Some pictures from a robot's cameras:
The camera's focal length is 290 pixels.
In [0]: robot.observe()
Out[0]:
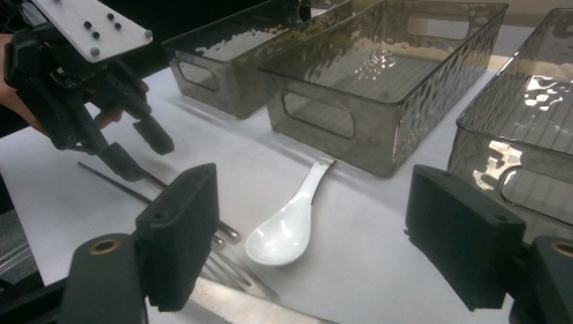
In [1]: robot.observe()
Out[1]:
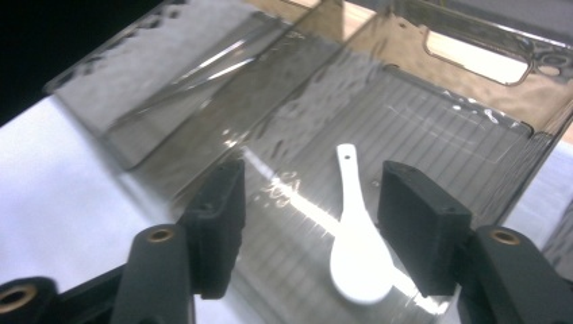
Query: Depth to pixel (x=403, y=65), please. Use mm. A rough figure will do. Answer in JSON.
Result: {"answer_mm": 304}
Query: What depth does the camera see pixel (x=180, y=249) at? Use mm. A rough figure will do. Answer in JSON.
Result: {"answer_mm": 61}
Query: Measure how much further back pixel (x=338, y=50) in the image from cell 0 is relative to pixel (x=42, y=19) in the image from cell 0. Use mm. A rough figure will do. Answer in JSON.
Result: {"answer_mm": 186}
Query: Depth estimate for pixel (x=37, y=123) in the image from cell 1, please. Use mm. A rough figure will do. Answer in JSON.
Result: {"answer_mm": 360}
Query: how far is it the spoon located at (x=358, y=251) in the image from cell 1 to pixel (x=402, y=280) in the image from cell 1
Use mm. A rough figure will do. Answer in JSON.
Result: {"answer_mm": 37}
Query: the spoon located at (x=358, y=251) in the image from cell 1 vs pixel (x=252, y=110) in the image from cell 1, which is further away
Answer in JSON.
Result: {"answer": "pixel (x=252, y=110) in the image from cell 1"}
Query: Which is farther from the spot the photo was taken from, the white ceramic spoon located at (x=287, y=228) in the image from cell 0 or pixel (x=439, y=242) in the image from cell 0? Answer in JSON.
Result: {"answer": "white ceramic spoon located at (x=287, y=228) in the image from cell 0"}
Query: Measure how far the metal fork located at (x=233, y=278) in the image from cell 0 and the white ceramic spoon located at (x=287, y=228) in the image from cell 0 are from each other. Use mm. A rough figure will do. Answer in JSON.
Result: {"answer_mm": 53}
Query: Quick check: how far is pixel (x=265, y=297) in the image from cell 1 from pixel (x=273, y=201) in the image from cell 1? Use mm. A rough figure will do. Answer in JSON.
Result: {"answer_mm": 77}
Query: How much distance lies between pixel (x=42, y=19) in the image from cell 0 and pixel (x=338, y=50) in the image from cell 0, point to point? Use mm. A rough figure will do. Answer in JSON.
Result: {"answer_mm": 303}
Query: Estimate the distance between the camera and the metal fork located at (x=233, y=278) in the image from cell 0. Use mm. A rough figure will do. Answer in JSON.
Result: {"answer_mm": 208}
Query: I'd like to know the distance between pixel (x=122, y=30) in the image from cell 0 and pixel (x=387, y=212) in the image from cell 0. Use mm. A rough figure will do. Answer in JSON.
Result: {"answer_mm": 247}
